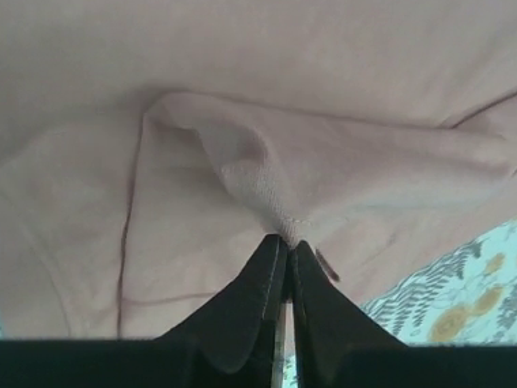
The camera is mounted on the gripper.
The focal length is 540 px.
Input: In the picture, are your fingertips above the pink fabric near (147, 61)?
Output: no
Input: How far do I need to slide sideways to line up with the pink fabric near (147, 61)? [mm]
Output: 48mm to the left
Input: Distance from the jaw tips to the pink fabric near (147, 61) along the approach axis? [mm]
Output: 67mm
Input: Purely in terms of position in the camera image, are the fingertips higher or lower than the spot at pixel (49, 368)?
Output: higher
